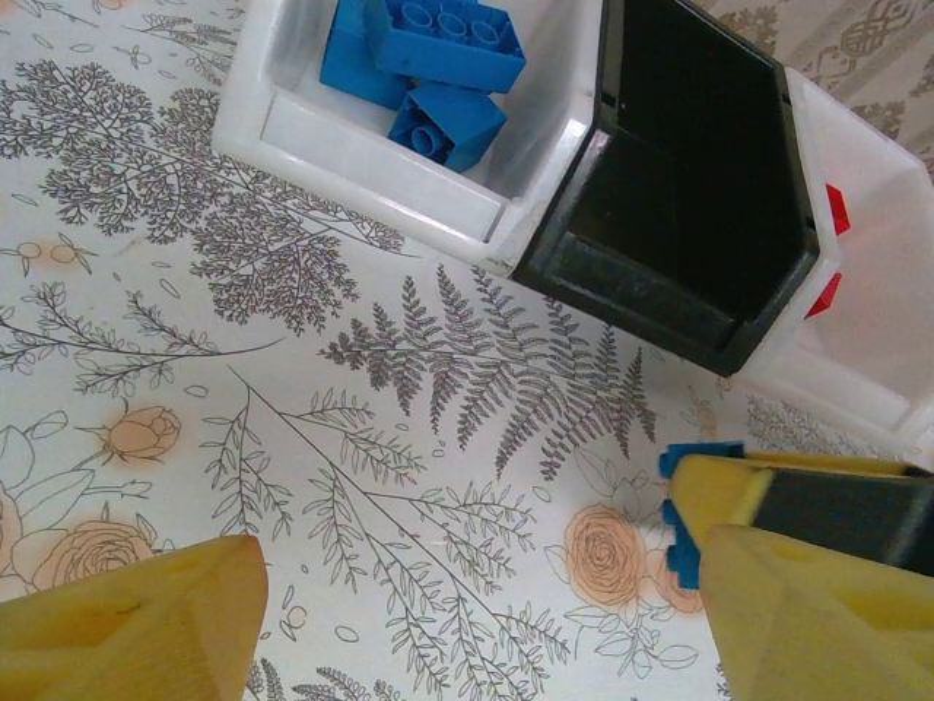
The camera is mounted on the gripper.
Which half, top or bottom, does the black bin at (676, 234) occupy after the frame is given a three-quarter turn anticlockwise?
Bottom.
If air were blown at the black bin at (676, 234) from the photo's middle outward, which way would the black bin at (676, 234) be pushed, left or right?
Right.
